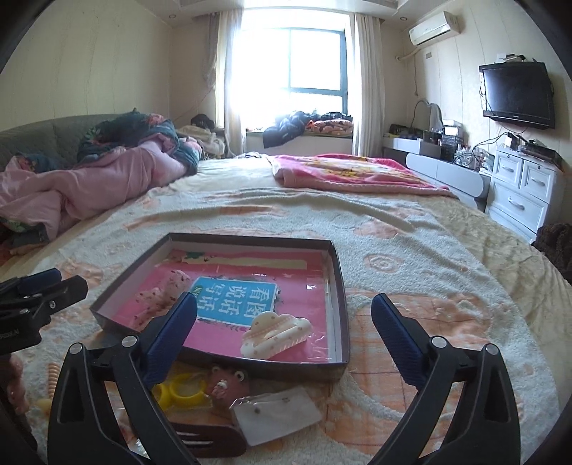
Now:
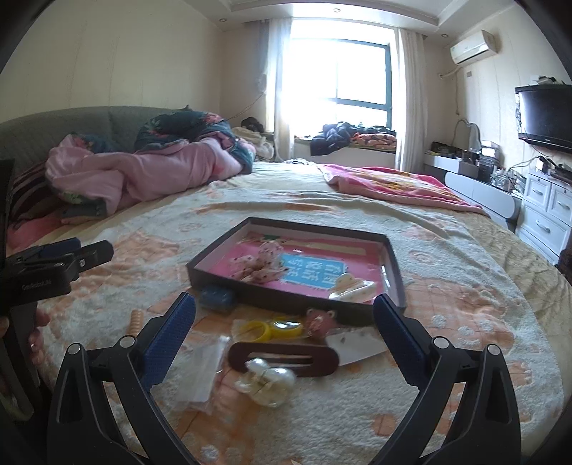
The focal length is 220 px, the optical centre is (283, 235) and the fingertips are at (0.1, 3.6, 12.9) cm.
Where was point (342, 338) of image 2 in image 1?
[255, 408]
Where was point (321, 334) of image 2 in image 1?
[227, 404]
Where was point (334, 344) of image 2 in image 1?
[243, 419]
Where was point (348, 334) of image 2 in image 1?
[264, 402]
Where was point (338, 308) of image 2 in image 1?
[249, 368]
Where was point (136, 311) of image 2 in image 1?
[52, 364]
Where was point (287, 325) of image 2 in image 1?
[187, 390]
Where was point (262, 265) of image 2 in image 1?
[168, 301]
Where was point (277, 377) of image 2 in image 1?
out of view
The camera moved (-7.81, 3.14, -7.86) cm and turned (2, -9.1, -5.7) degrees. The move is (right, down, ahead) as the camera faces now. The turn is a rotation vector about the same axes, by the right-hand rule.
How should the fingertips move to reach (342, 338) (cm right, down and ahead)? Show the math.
In image 1: (255, 408)
Lens distortion: too large to triangulate
Depth ≈ 21.2 cm
Right of the camera ≈ 6.4 cm
Down from the camera ≈ 11.1 cm
From the fingertips = (right, down, depth) − fingertips = (6.4, 11.1, 21.2) − (0.1, 3.6, 12.9) = (6.3, 7.5, 8.3) cm
Between the fingers? no
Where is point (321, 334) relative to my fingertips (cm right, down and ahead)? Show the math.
In image 1: (227, 404)
Lens distortion: too large to triangulate
Depth ≈ 21.5 cm
Right of the camera ≈ 4.1 cm
Down from the camera ≈ 10.6 cm
From the fingertips = (right, down, depth) − fingertips = (4.1, 10.6, 21.5) − (0.1, 3.6, 12.9) = (4.0, 7.0, 8.6) cm
Between the fingers? no
